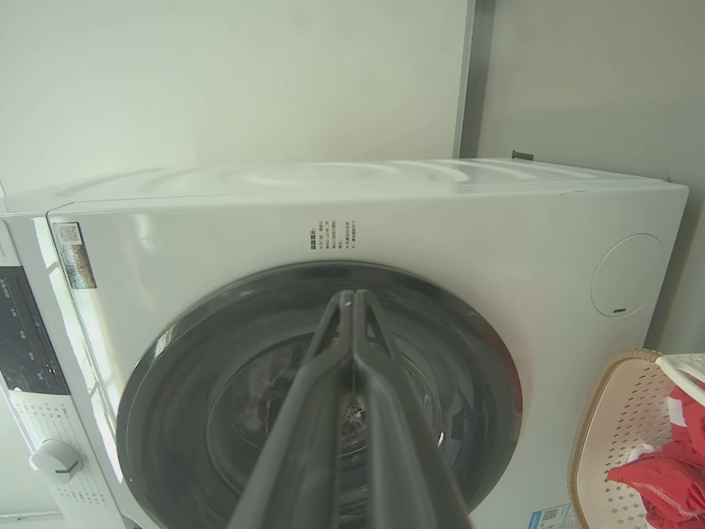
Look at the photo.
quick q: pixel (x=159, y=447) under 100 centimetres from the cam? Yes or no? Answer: yes
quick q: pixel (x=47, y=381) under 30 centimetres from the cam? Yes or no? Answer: no
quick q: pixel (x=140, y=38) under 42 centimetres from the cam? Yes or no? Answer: no
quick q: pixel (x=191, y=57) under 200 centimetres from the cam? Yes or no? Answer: yes
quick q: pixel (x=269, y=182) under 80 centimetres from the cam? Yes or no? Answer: yes
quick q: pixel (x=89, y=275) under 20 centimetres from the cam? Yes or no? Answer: no
